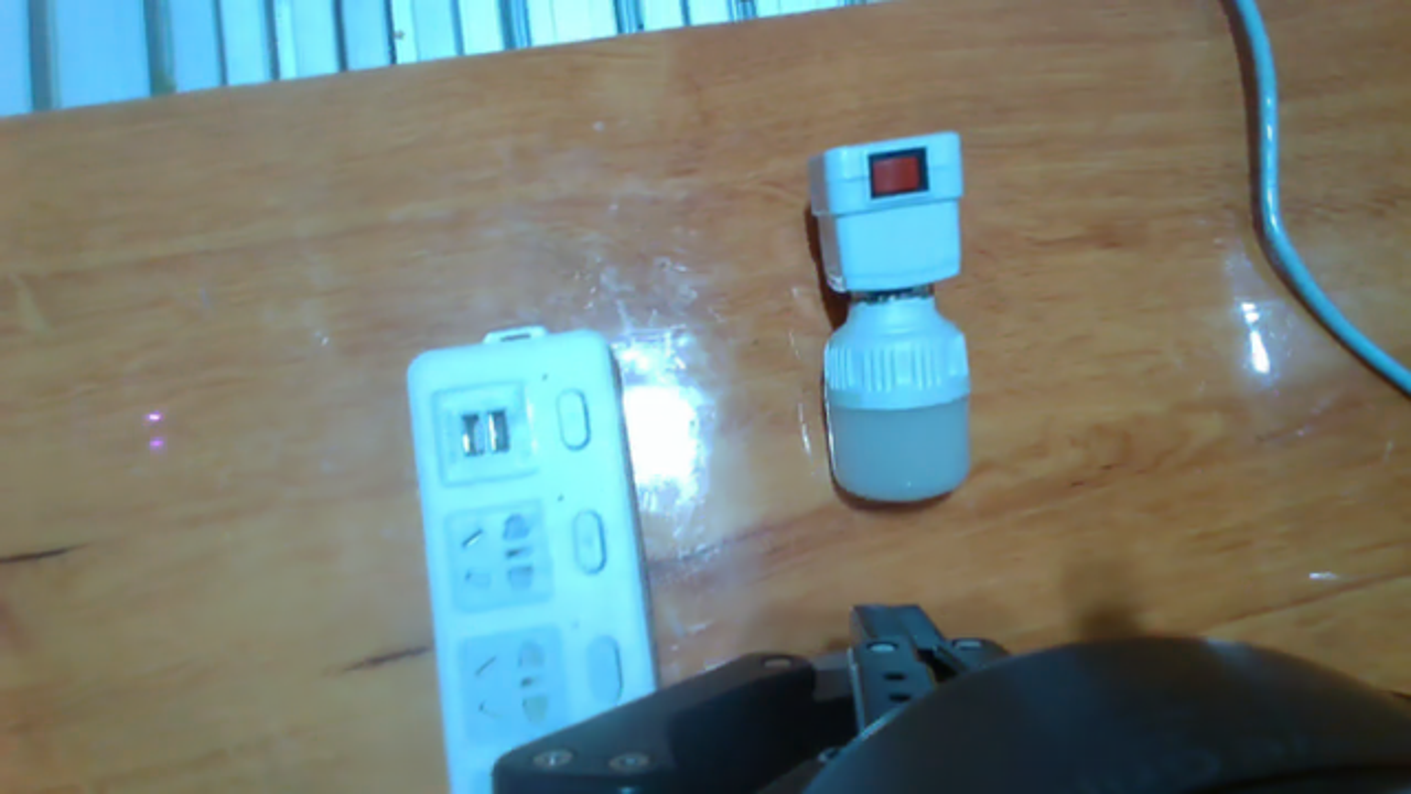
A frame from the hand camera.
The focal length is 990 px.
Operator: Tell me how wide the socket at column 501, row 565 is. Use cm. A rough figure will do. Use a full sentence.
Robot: From the image, the width of the socket at column 501, row 565 is estimated at 3 centimetres.
